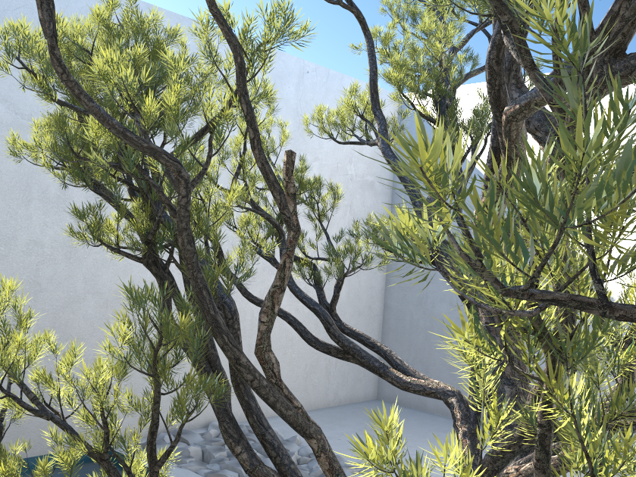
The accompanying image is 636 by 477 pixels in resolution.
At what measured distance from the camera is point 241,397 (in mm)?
1351

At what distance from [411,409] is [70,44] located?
188 inches

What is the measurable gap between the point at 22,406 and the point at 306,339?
3.18 ft

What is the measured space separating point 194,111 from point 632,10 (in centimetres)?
84

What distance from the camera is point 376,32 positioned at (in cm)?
222

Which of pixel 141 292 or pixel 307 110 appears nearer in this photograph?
pixel 141 292

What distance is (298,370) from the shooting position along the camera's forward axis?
5.28 m

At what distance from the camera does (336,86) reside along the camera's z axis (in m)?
5.48

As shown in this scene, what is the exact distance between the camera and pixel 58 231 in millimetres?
3829

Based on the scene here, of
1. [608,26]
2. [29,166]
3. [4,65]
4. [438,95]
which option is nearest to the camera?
[608,26]

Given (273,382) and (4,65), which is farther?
(4,65)

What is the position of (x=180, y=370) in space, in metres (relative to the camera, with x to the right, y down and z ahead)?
(-0.92, 0.89, 4.47)

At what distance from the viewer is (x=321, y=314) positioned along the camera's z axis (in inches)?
74.0

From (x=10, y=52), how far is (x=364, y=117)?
3.53ft

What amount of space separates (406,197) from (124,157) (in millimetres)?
5102

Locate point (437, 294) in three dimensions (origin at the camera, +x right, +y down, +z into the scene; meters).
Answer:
(1.01, 0.47, 5.66)

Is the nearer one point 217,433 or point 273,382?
point 273,382

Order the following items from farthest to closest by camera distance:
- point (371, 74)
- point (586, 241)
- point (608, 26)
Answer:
point (371, 74) → point (608, 26) → point (586, 241)

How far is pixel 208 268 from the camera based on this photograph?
1253 millimetres

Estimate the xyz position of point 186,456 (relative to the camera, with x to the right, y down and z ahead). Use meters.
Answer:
(-0.78, 1.30, 3.92)

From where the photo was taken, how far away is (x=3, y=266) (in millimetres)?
3609

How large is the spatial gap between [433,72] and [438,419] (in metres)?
3.94

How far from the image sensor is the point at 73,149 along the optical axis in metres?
1.29
